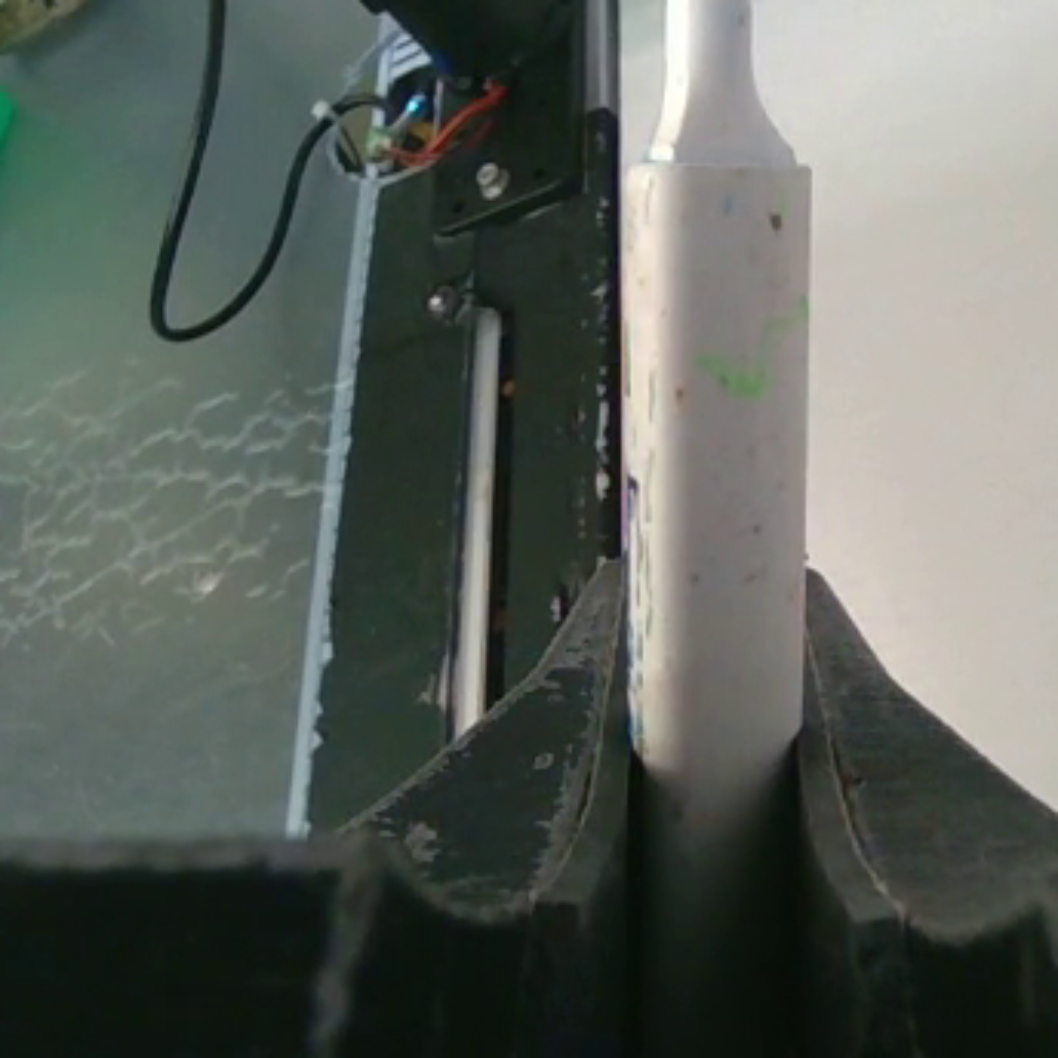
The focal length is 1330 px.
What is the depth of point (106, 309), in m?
0.657
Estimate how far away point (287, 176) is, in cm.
63.1
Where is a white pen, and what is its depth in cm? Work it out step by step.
Pixel: (715, 195)
Edges: (625, 504), (804, 504)
Apparent size = 804 − 625 = 179 px
True size ≈ 1.2 cm
Depth = focal length × true size ÷ apparent size = 1330 × 1.2 ÷ 179 = 8.9 cm
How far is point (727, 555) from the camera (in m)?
0.087
